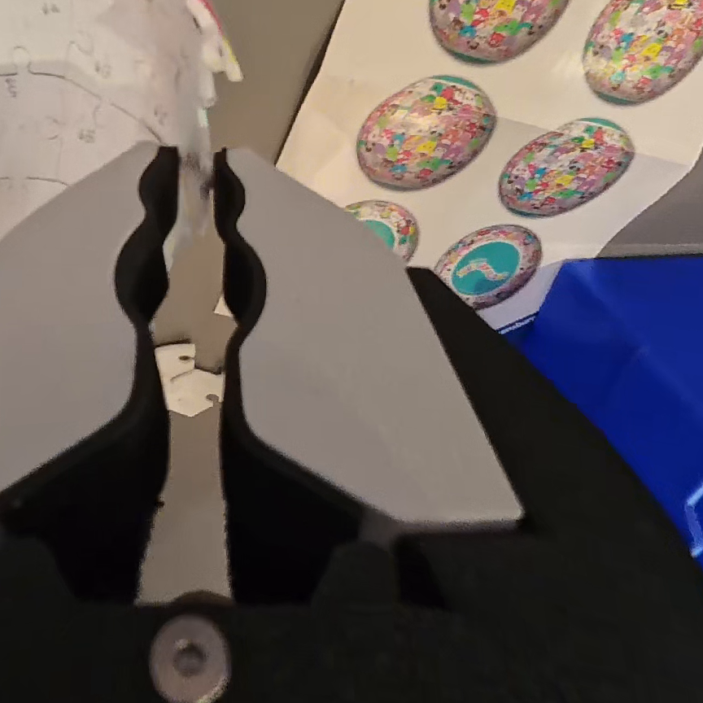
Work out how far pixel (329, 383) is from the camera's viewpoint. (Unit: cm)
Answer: Around 8.1cm.
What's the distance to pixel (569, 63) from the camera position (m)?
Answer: I'd say 0.218m.
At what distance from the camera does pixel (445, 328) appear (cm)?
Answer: Approximately 9.1cm.
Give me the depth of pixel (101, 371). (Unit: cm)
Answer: Pixel (101, 371) sits about 7.5cm away.
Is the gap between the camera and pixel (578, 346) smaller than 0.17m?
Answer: No.
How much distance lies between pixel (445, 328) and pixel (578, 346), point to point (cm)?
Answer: The distance is about 21.0cm.
